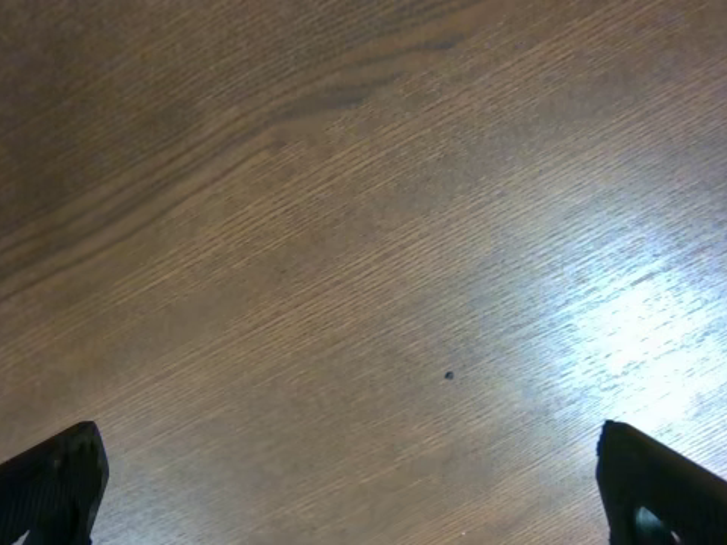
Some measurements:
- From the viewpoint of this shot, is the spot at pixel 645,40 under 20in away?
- Yes
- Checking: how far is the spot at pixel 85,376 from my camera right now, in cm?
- Approx. 25.3cm
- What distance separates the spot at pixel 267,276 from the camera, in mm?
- Approx. 248mm
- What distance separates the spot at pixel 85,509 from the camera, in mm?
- Approx. 88mm
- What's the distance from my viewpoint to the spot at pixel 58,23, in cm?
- Approx. 21.9cm
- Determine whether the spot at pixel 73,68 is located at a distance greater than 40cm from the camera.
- No
